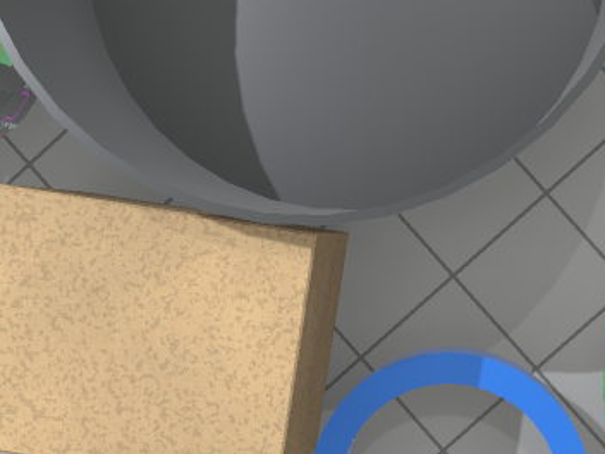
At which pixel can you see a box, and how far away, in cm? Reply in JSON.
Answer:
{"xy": [148, 337], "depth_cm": 42.4}

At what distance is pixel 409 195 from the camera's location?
50.9 centimetres

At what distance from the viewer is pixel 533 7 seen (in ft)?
1.652

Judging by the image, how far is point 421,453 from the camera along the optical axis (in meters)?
0.512

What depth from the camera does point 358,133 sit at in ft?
1.678
